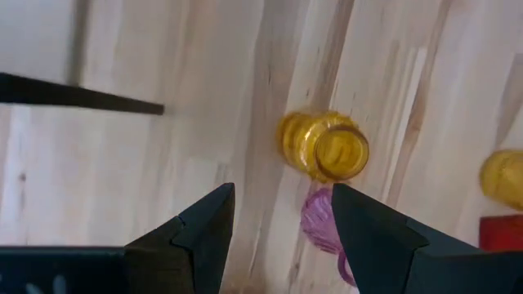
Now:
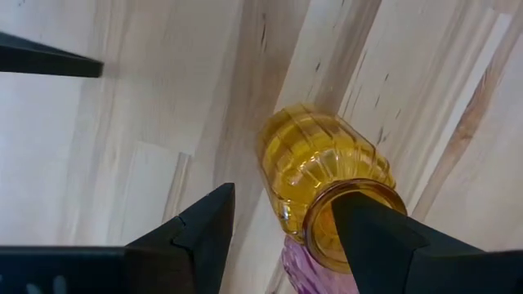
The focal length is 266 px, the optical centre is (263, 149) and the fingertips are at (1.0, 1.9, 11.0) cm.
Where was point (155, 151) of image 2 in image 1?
[201, 164]
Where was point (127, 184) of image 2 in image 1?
[181, 190]
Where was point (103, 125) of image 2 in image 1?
[164, 149]
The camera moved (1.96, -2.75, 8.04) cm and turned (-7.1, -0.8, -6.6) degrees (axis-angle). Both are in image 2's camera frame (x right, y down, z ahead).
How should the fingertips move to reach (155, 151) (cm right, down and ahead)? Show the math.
Match in image 1: (201, 164)
Lens distortion: small
With the camera's turn undone = (201, 164) rotated by (7.1, 0.8, 6.6) degrees = (205, 124)
Shift in x = 205 - 155 = 50 px
Pixels from centre = 205 - 263 = -58 px
Depth = (focal length * move right - pixels from centre * move ahead) / shift = (266 * 1.96 - (-58) * 8.04) / 50 = (521.36 - (-466.32)) / 50 = 987.68 / 50 = 19.8 cm
Right of the camera = (x - centre x) * depth / focal length = (155 - 263) * 19.8 / 266 = -8.0 cm
Down from the camera = (y - centre y) * depth / focal length = (151 - 149) * 19.8 / 266 = 0.1 cm
From the fingertips = (right, down, depth) - fingertips = (-8.0, 0.1, 19.8) - (1.0, 1.9, 11.0) = (-9.0, -1.8, 8.8) cm
Between the fingers? no
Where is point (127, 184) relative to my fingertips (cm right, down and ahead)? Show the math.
Match in image 1: (181, 190)
Lens distortion: small
With the camera's turn undone = (181, 190) rotated by (7.1, 0.8, 6.6) degrees = (184, 147)
Shift in x = 184 - 127 = 57 px
Pixels from centre = 184 - 263 = -79 px
Depth = (focal length * move right - pixels from centre * move ahead) / shift = (266 * 1.96 - (-79) * 8.04) / 57 = (521.36 - (-635.16)) / 57 = 1156.52 / 57 = 20.3 cm
Right of the camera = (x - centre x) * depth / focal length = (127 - 263) * 20.3 / 266 = -10.4 cm
Down from the camera = (y - centre y) * depth / focal length = (184 - 149) * 20.3 / 266 = 2.7 cm
From the fingertips = (right, down, depth) - fingertips = (-10.4, 2.7, 20.3) - (1.0, 1.9, 11.0) = (-11.4, 0.8, 9.3) cm
Between the fingers? no
